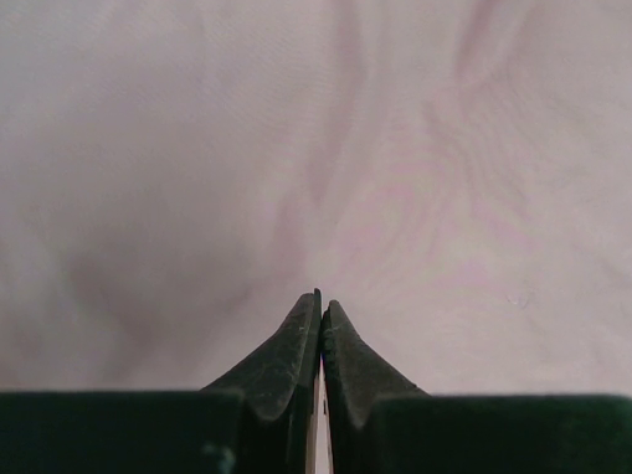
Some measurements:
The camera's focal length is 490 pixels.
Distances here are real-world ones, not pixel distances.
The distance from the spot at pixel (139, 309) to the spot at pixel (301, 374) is 102 millimetres.
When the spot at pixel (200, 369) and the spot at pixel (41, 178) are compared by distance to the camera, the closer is the spot at pixel (41, 178).
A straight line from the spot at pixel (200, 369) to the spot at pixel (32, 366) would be 56 millimetres long.
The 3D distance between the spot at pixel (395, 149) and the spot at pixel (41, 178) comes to 114 millimetres.
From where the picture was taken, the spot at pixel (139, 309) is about 168 millimetres away.
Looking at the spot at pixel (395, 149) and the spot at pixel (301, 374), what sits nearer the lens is the spot at pixel (301, 374).
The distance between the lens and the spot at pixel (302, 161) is 164 millimetres.
